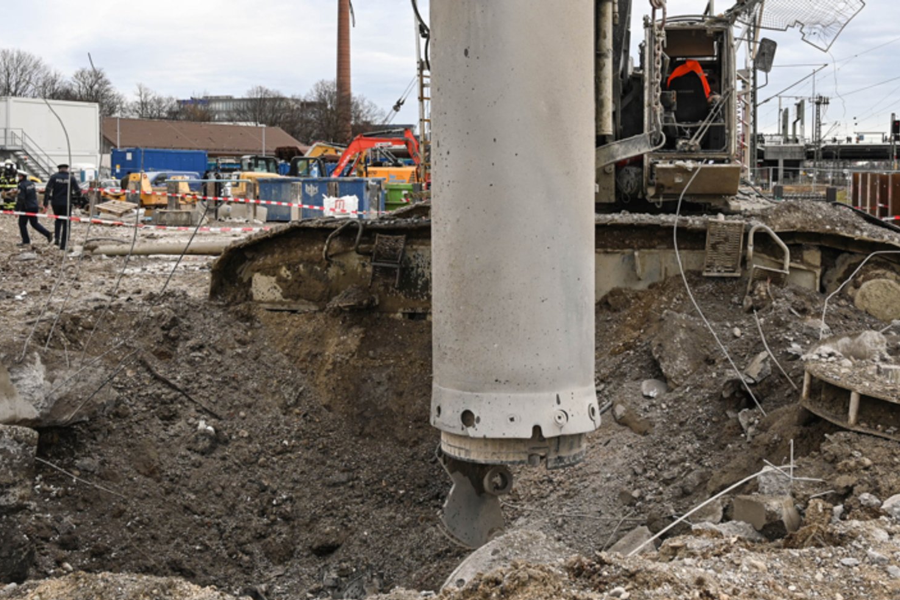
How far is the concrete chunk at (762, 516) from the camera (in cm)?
510.9
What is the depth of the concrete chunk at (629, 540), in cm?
589.5
